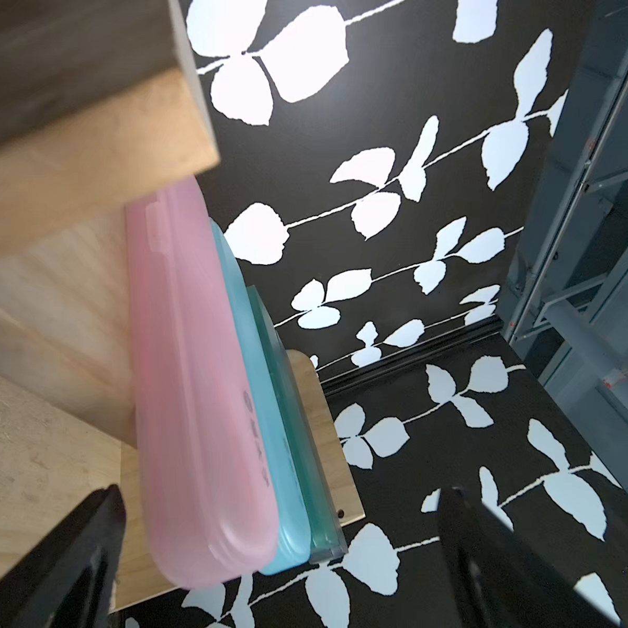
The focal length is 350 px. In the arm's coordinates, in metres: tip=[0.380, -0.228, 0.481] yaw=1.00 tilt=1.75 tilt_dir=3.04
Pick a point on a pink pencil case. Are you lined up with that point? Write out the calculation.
Pink pencil case: pixel (210, 508)
Spot straight below the gripper: (229, 529)
Error right in the image ≈ -0.008 m
Error up in the image ≈ -0.004 m
Image right, in the arm's axes = (cos(yaw), sin(yaw)) = (cos(1.00), sin(1.00)) = (0.540, 0.841)
Image up, in the arm's axes = (-sin(yaw), cos(yaw)) = (-0.841, 0.540)
Move = error right × image right + error up × image up = -0.008 × (0.540, 0.841) + (-0.004) × (-0.841, 0.540) = (-0.001, -0.009) m
New position = tip + move = (0.380, -0.228) + (-0.001, -0.009) = (0.379, -0.237) m
Distance to move = √((-0.001)² + (-0.009)²) = 0.009 m
Lined up (within 0.02 m)? 0.009 < 0.02, so yes
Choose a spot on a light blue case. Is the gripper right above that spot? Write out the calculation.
Light blue case: pixel (293, 522)
Spot straight below the gripper: (229, 529)
Error right in the image ≈ 0.046 m
Error up in the image ≈ 0.082 m
Image right, in the arm's axes = (cos(yaw), sin(yaw)) = (cos(1.00), sin(1.00)) = (0.540, 0.841)
Image up, in the arm's axes = (-sin(yaw), cos(yaw)) = (-0.841, 0.540)
Move = error right × image right + error up × image up = 0.046 × (0.540, 0.841) + 0.082 × (-0.841, 0.540) = (-0.044, 0.083) m
New position = tip + move = (0.380, -0.228) + (-0.044, 0.083) = (0.336, -0.145) m
Distance to move = √((-0.044)² + 0.083²) = 0.094 m
Lined up (within 0.02 m)? 0.094 ≥ 0.02, so no
